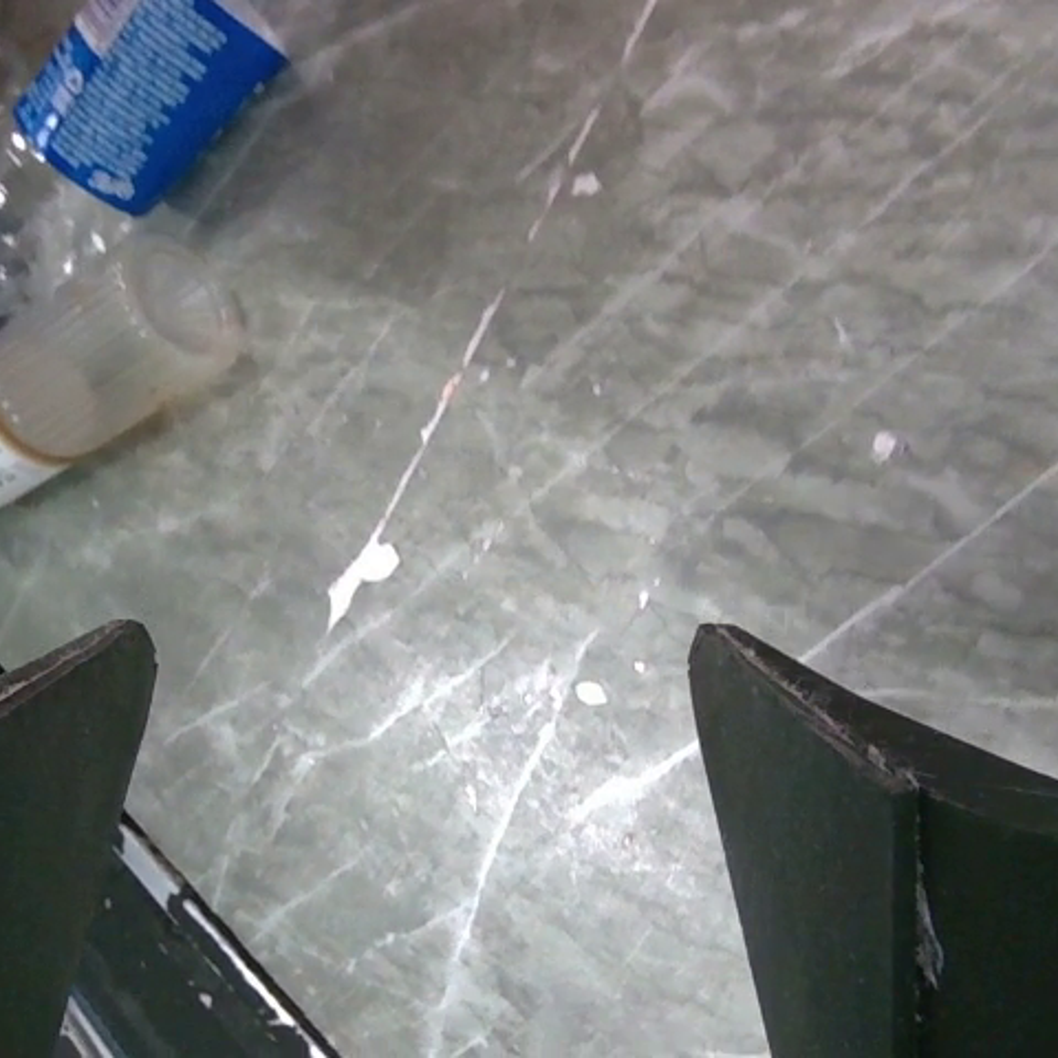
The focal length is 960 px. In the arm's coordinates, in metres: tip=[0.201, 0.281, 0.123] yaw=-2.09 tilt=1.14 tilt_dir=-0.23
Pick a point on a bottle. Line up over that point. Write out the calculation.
Bottle: pixel (120, 347)
Going straight down, the gripper lands at: (675, 666)
Offset right in the picture: about -0.160 m
Offset up in the picture: about 0.102 m
Picture right, in the arm's axes = (cos(yaw), sin(yaw)) = (cos(-2.09), sin(-2.09)) = (-0.496, -0.868)
Picture up, in the arm's axes = (-sin(yaw), cos(yaw)) = (0.868, -0.496)
Move = offset right * picture right + offset up * picture up = -0.160 * (-0.496, -0.868) + 0.102 * (0.868, -0.496) = (0.168, 0.088) m
New position = tip + move = (0.201, 0.281) + (0.168, 0.088) = (0.369, 0.369) m
Length of the move = sqrt(0.168^2 + 0.088^2) = 0.190 m
Already lined up (within 0.02 m)? 0.190 >= 0.02, so no
